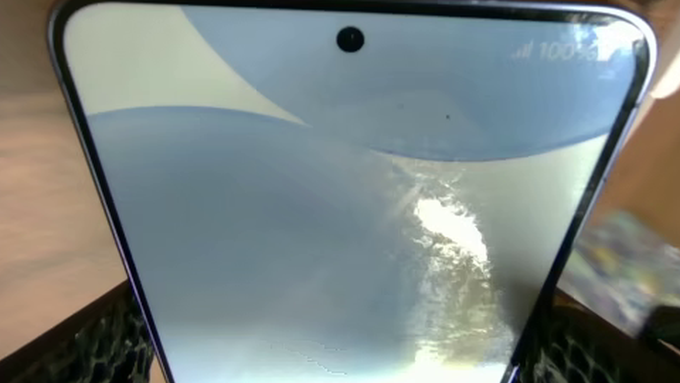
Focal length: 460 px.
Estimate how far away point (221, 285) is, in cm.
8.1
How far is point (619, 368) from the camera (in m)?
0.064
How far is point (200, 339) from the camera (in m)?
0.090
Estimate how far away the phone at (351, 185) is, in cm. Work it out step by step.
Actual size: about 7.5 cm
Edges: (98, 185), (599, 185)
Size in the image = 599 - 98 = 501 px
Distance from the camera = focal length * actual size / size in the image = 460 * 7.5 / 501 = 6.9 cm
